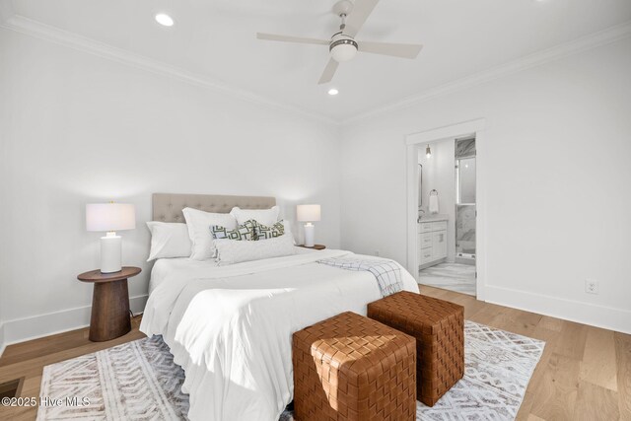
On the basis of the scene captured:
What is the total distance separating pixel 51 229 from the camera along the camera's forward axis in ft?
7.98

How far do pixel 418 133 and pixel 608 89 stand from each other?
1814 mm

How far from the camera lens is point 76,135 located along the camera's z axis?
2.54 meters

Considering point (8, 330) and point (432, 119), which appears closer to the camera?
point (8, 330)

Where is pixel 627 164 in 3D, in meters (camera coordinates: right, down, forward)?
(2.70, -0.40, 2.43)

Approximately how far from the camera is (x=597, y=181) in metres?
2.57

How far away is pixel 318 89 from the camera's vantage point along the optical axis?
3.62 meters

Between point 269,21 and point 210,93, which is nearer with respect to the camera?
point 269,21

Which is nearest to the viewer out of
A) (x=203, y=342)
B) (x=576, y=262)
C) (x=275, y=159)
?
(x=203, y=342)

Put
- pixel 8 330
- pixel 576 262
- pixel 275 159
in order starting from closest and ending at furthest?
pixel 8 330 < pixel 576 262 < pixel 275 159

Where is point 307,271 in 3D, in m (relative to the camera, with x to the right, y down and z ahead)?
(-0.06, 0.46, 2.09)

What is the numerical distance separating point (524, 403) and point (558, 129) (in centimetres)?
256

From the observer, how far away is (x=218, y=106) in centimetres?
346

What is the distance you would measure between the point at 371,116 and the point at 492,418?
13.0 feet

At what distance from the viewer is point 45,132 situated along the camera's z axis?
241cm

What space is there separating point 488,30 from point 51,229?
4174mm

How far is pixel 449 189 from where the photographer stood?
224 inches

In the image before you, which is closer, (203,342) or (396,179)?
(203,342)

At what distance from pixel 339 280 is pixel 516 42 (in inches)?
110

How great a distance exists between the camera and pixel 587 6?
217 cm

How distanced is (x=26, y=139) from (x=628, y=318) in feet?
17.5

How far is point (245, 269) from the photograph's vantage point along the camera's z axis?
6.86 ft

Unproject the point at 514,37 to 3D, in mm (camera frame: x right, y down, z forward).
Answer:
(1821, -1582, 2570)
